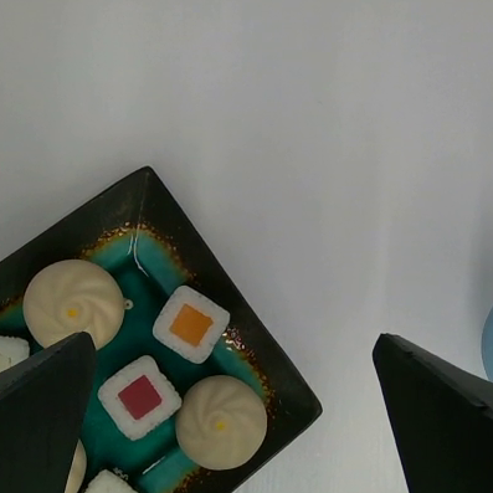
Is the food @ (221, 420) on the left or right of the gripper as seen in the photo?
Left, no doubt.
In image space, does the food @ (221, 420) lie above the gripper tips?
No.
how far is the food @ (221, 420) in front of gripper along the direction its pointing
About 47 millimeters, forward only.
